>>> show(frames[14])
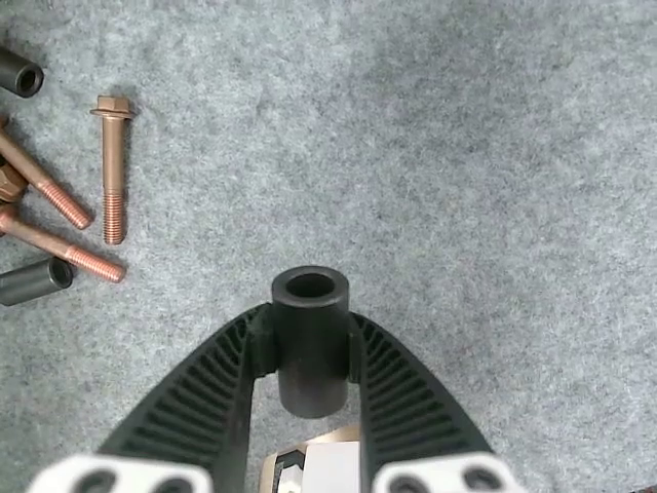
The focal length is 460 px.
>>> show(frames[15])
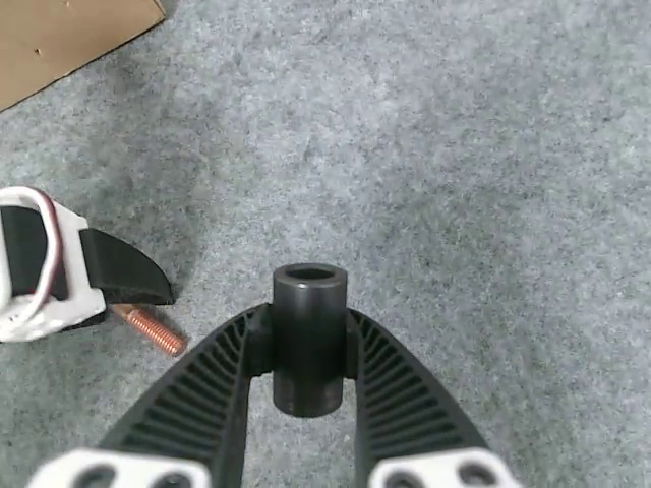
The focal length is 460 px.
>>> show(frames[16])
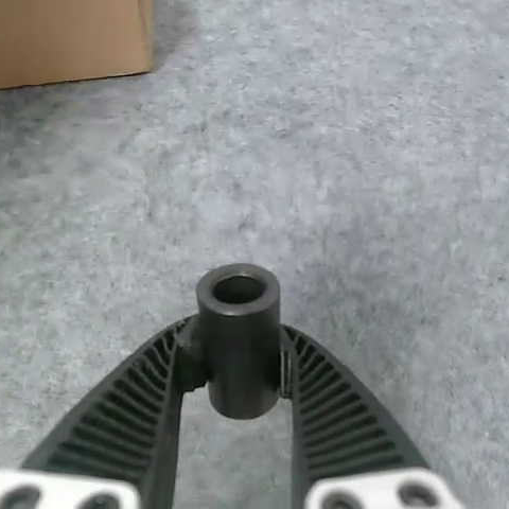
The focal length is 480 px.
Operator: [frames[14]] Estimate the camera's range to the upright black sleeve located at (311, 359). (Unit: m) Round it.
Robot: ~0.12 meters
